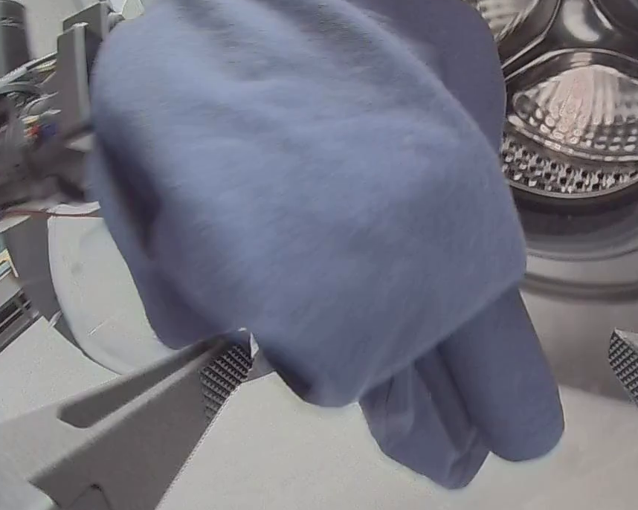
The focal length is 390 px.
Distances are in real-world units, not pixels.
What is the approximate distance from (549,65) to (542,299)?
35.3 cm

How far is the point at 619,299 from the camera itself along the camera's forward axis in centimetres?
31.9

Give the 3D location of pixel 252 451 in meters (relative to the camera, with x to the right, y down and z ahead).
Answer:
(-0.143, 0.393, 0.779)

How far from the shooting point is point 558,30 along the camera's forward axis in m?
0.40

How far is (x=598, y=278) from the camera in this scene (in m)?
0.33

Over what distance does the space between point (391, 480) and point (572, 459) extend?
0.27 m

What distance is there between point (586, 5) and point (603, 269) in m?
0.35

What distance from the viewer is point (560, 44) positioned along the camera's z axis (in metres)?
0.42

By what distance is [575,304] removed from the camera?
0.37 metres

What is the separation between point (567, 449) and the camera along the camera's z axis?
0.46 meters

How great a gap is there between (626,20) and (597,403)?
1.782 feet

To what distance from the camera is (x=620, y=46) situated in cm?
35.2

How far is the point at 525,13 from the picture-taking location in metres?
0.42

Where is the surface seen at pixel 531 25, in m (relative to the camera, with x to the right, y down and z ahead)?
(0.298, -0.321, 0.425)

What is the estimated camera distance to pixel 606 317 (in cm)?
34.5

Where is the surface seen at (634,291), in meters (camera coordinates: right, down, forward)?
(0.295, 0.054, 0.300)
